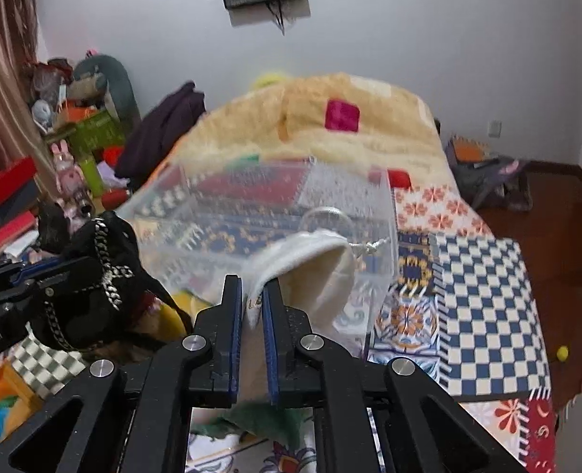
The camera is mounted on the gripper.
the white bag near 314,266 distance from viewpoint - 0.136 m
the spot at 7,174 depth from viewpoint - 0.753 m
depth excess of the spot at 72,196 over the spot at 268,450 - 0.787 m
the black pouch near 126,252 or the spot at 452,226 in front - The black pouch near 126,252
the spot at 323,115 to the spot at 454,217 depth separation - 0.258 m
